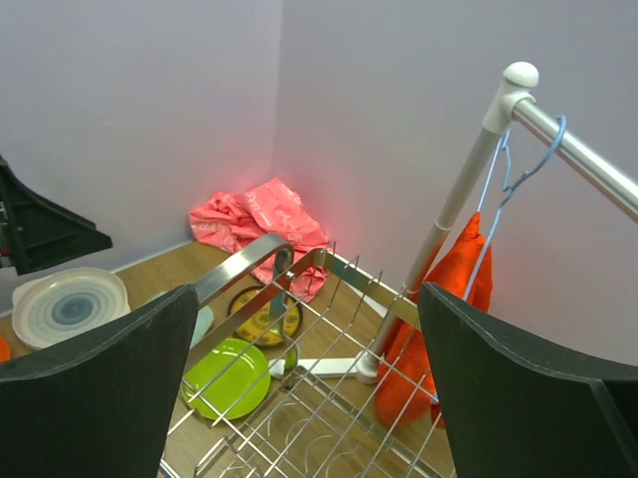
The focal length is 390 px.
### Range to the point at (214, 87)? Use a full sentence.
From where the picture was taken, the point at (214, 87) is about 77.8 cm away.

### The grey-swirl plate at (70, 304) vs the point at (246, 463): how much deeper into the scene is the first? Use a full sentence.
The distance from the camera to the grey-swirl plate at (70, 304) exceeds that to the point at (246, 463) by 14.7 cm.

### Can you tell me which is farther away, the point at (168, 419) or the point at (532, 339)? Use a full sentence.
When the point at (168, 419) and the point at (532, 339) are compared by camera distance, the farther is the point at (168, 419).

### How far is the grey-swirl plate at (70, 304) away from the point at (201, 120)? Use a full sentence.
The point at (201, 120) lies at a distance from the grey-swirl plate at (70, 304) of about 43.8 cm.

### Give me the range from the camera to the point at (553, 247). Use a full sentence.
In camera coordinates, the point at (553, 247) has a depth of 56.4 cm.

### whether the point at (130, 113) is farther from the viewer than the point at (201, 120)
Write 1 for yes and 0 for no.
0

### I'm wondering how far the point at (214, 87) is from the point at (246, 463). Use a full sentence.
The 3D distance between the point at (246, 463) and the point at (214, 87) comes to 67.9 cm.

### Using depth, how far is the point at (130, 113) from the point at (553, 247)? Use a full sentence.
The distance separating the point at (130, 113) and the point at (553, 247) is roughly 73.1 cm.

